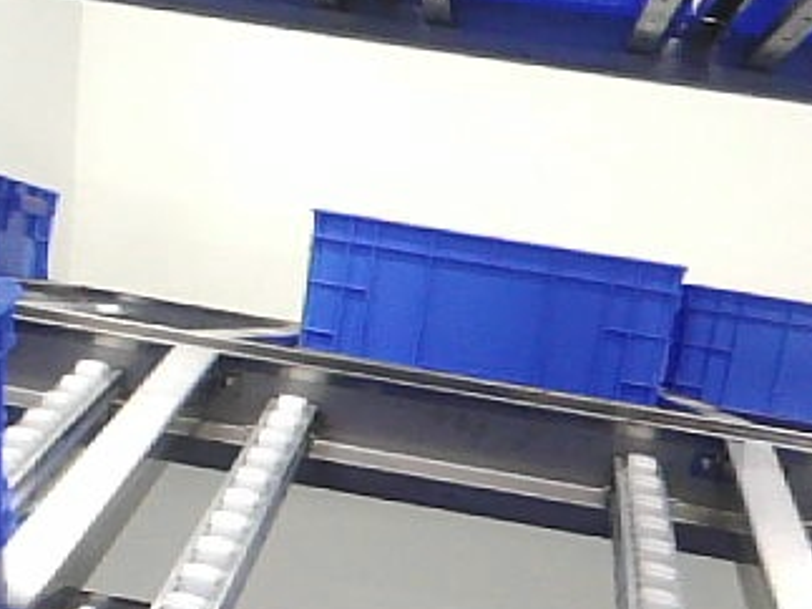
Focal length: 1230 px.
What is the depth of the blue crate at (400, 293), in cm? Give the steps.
Physical size ≈ 41.2 cm
Edge pixels: (311, 281), (669, 336)
Apparent size = √((669 - 311)² + (336 - 281)²) = 362 px
Distance from the camera = focal length · physical size / apparent size = 1230 · 41.2 / 362 = 140.0 cm
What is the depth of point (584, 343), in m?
1.409
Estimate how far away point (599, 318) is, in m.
1.403
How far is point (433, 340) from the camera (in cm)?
142.4
